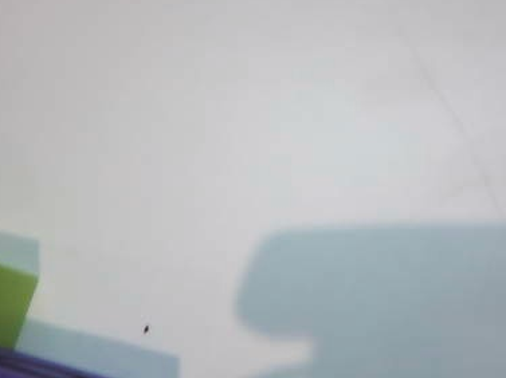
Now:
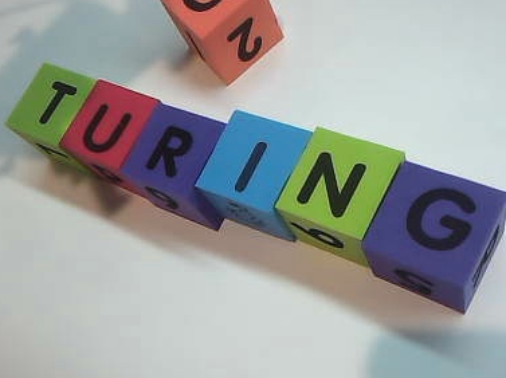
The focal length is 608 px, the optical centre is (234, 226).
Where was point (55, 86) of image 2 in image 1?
out of view
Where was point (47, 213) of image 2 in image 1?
out of view
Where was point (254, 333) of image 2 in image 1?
out of view
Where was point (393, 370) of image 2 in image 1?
out of view
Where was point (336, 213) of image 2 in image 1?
out of view
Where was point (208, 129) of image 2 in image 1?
out of view
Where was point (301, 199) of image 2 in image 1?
out of view
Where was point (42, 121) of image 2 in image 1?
out of view
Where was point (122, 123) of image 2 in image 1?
out of view
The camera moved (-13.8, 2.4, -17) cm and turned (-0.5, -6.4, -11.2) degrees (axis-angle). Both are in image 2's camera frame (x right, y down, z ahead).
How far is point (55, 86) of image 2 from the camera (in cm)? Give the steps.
In image 1: out of view, so can't triangulate
Depth ≈ 40.0 cm
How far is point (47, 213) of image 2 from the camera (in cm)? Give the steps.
In image 1: out of view, so can't triangulate
Depth ≈ 43.0 cm
